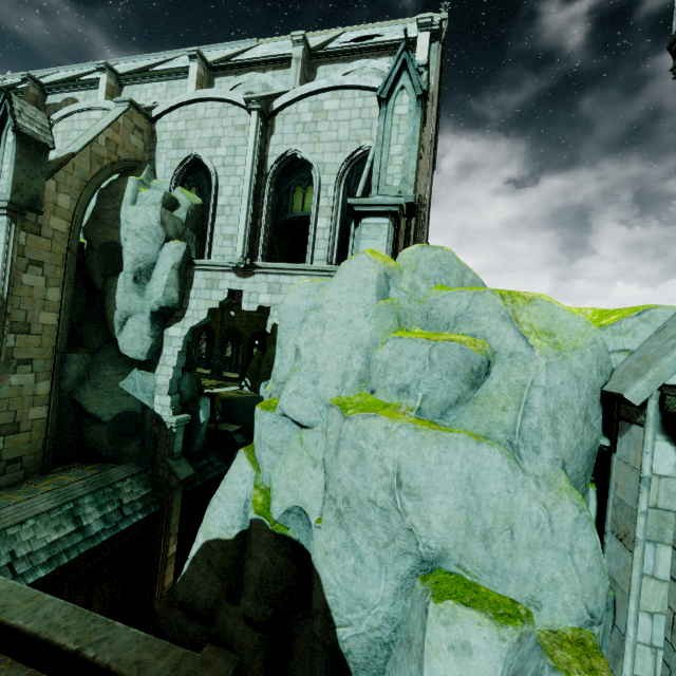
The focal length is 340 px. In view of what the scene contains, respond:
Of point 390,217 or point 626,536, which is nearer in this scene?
point 626,536

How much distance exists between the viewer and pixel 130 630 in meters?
6.32

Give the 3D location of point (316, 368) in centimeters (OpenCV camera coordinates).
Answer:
(-42, 58, 651)

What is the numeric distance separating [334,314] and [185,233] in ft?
35.1

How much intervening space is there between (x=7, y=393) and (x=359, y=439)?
12.6 m

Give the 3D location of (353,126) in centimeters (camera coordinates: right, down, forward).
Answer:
(57, -794, 1267)

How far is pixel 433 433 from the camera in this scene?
4145 mm

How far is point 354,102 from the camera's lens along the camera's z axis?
12.7 meters

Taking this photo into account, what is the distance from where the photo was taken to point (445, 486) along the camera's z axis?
4.04 metres

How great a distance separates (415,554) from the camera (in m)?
3.93

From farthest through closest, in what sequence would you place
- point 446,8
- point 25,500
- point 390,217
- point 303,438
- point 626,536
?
point 446,8 → point 25,500 → point 390,217 → point 303,438 → point 626,536

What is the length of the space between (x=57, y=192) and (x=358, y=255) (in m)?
11.7

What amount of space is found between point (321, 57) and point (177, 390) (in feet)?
57.1

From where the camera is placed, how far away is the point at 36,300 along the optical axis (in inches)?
447

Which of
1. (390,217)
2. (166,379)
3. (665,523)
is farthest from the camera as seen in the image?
(166,379)

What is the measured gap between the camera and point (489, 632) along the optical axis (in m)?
3.20

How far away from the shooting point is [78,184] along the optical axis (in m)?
12.3

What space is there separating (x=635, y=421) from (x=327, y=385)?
4443mm

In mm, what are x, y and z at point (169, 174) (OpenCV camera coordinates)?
(-7336, -7106, 14719)

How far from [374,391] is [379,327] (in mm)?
1186

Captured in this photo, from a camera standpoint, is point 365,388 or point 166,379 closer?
point 365,388

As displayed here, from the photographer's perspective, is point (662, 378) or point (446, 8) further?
point (446, 8)

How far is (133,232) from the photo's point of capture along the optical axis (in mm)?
13133
